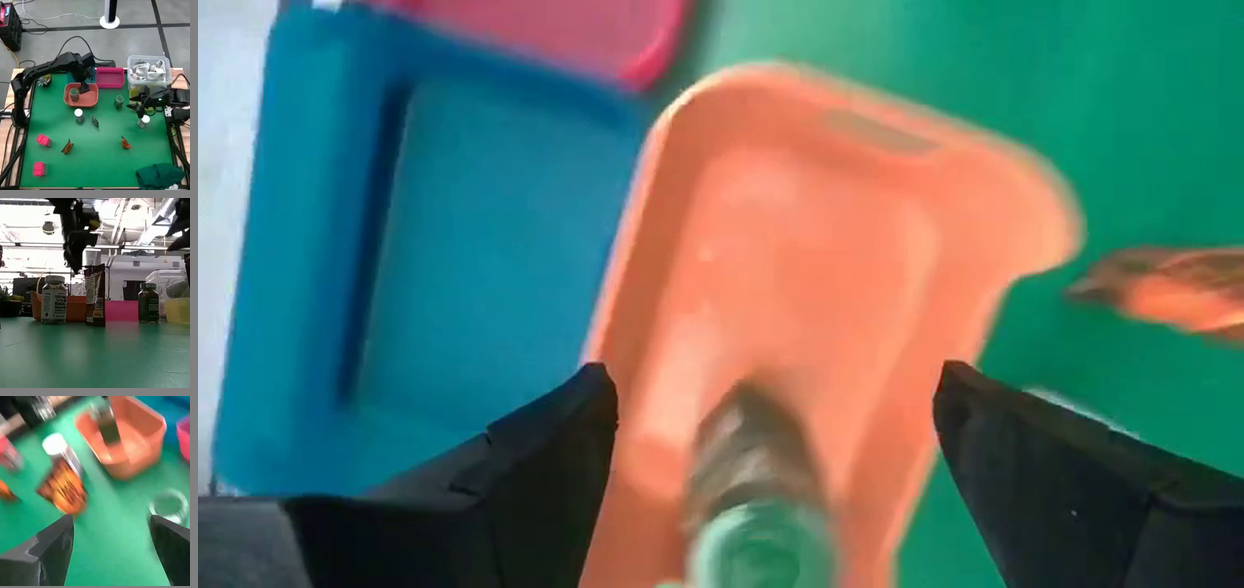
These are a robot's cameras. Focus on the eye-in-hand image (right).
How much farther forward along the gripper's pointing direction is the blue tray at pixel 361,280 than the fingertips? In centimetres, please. 14.4 cm ahead.
